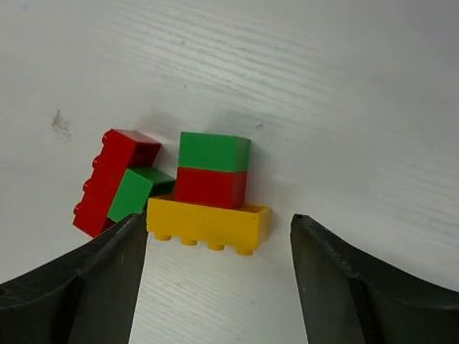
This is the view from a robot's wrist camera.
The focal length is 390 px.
(1) Taking the green brick at pixel <212, 152> as the fixed target, in which direction, right or left, must the red lego at pixel <126, 149> travel within the frame? Answer in JSON.
Solution: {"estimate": "right"}
(2) Is the green brick at pixel <212, 152> too wide for gripper fingers that max out at 0.8 centimetres? Answer in JSON.
Solution: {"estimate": true}
